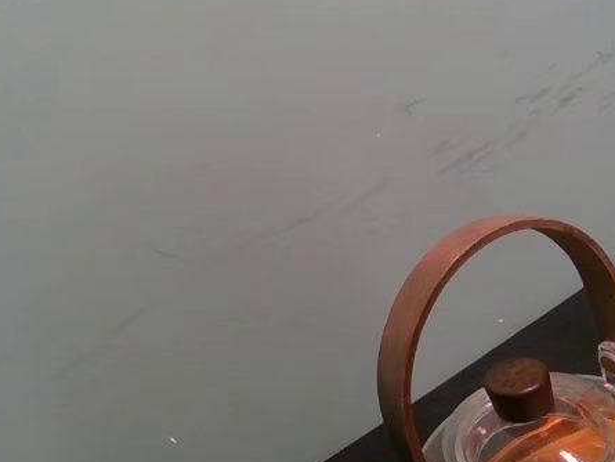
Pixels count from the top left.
farther from camera: the spot at [436, 364] or the spot at [129, 39]?
spot at [436, 364]
Tell me how far into the scene the spot at [214, 79] sits, measured from the camera. [cm] Number only.
38.3
Say whether the spot at [188, 100] sits closer to the lens than the spot at [452, 338] does. True or false?
true
Depth estimate for the spot at [47, 358], please. [cm] Number only.
39.7
distance from the spot at [129, 39] to the spot at [214, 79] in cm? Number only.
6.1
Work out how far the spot at [188, 100] is from the spot at [436, 364]. [cm] Number only.
29.2
